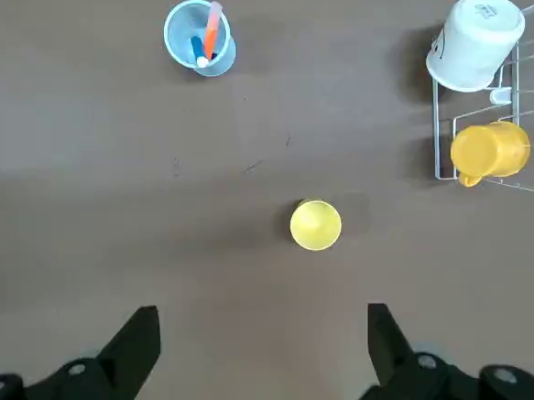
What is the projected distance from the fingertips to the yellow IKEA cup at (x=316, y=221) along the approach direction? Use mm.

381 millimetres

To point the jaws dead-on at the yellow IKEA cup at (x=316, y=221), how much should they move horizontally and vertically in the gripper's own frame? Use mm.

53 millimetres right; 51 millimetres down

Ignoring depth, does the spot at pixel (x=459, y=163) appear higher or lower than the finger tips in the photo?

higher

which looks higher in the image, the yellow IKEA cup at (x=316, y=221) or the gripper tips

the yellow IKEA cup at (x=316, y=221)

